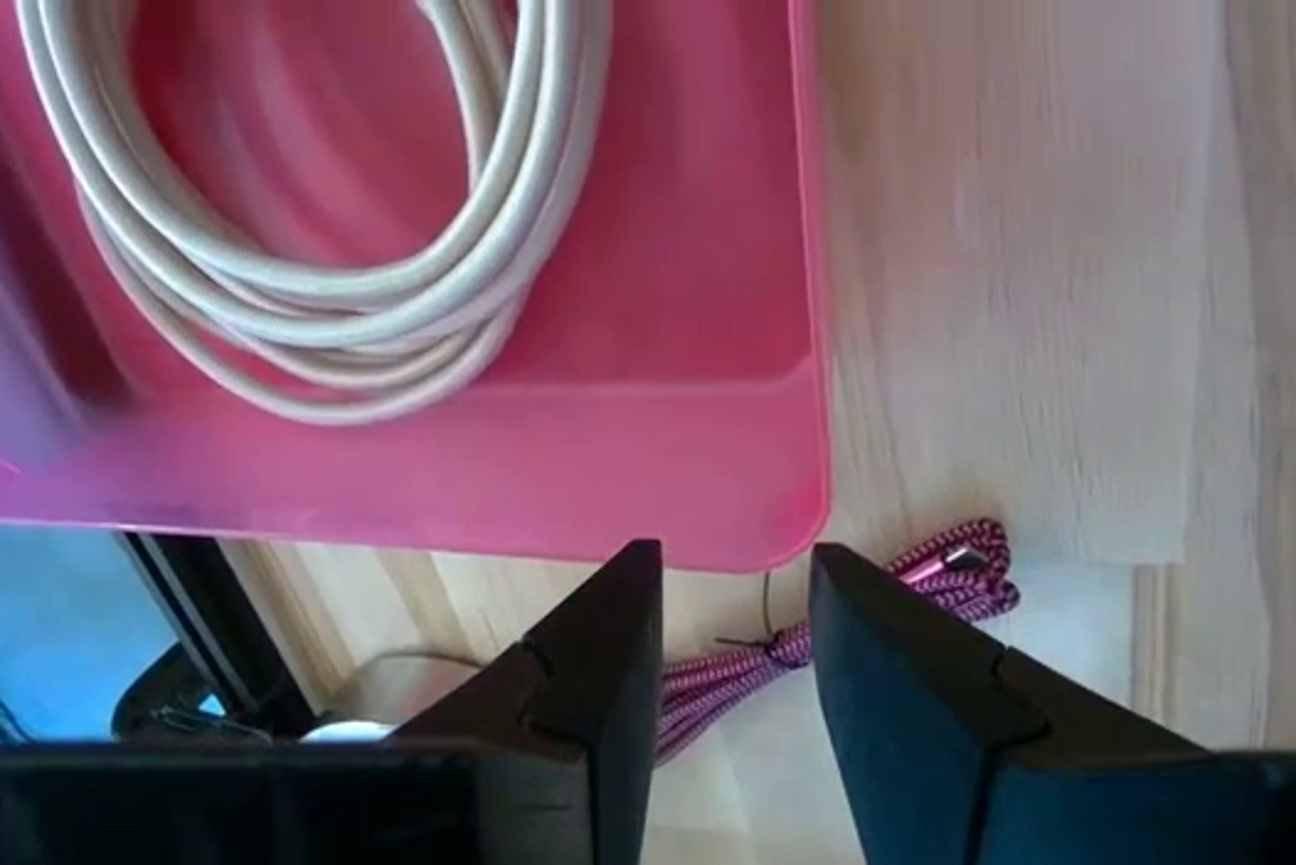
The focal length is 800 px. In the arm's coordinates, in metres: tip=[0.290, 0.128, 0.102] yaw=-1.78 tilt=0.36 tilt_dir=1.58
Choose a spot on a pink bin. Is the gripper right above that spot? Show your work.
Pink bin: pixel (636, 430)
Where the gripper would land: (866, 364)
Gap right in the image ≈ -0.054 m
Gap up in the image ≈ -0.019 m
Image right, in the arm's axes = (cos(yaw), sin(yaw)) = (cos(-1.78), sin(-1.78)) = (-0.208, -0.978)
Image up, in the arm's axes = (-sin(yaw), cos(yaw)) = (0.978, -0.208)
Move = gap right × image right + gap up × image up = -0.054 × (-0.208, -0.978) + (-0.019) × (0.978, -0.208) = (-0.007, 0.057) m
New position = tip + move = (0.290, 0.128) + (-0.007, 0.057) = (0.283, 0.185) m
Length of the move = √((-0.007)² + 0.057²) = 0.057 m
Lined up (within 0.02 m)? 0.057 ≥ 0.02, so no
